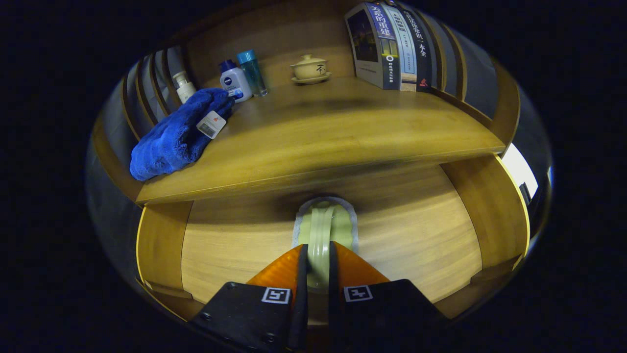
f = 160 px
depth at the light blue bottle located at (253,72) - 0.241 metres
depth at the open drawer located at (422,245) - 0.157 metres
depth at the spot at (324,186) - 0.236 metres
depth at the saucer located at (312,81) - 0.274 metres
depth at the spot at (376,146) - 0.115 metres
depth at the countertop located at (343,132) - 0.134 metres
